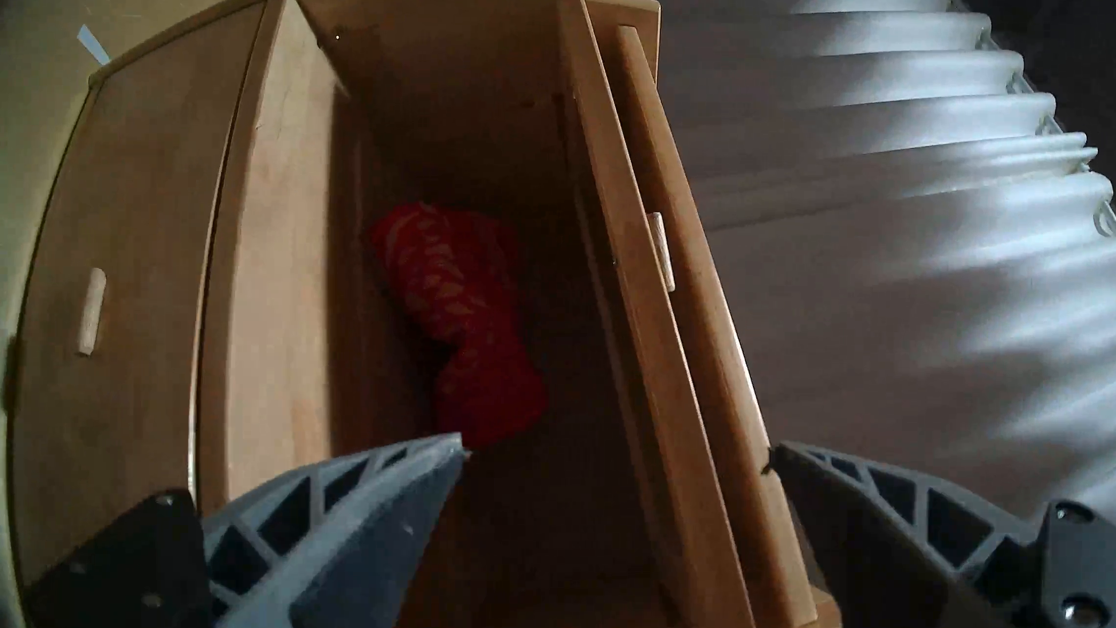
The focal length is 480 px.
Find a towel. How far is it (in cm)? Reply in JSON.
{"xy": [462, 317], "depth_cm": 29.3}
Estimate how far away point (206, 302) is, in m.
0.16
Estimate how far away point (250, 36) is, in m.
0.22
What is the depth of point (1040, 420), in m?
1.12
